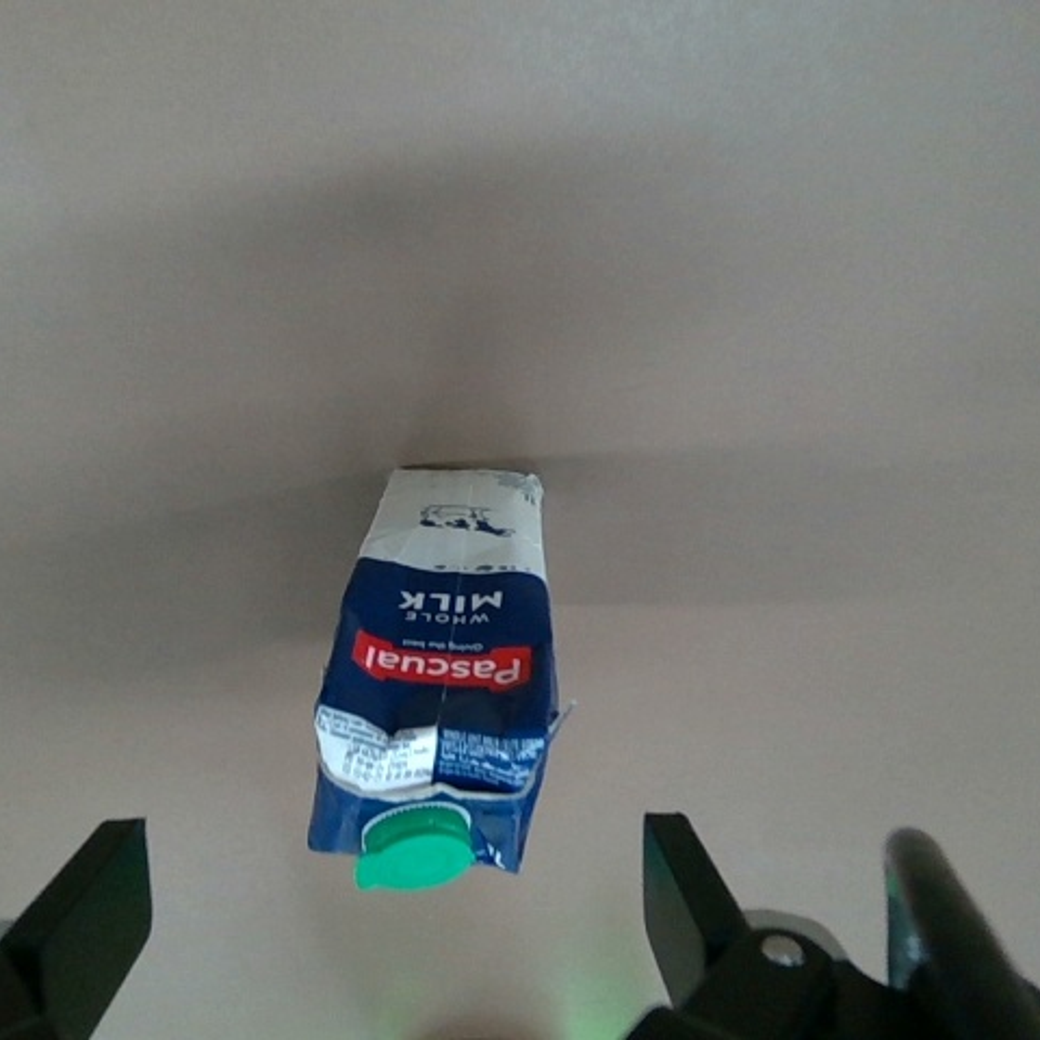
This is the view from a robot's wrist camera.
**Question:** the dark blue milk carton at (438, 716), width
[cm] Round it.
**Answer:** Close to 7 cm.

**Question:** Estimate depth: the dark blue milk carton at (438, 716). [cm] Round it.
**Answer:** Roughly 24 cm from the viewpoint.

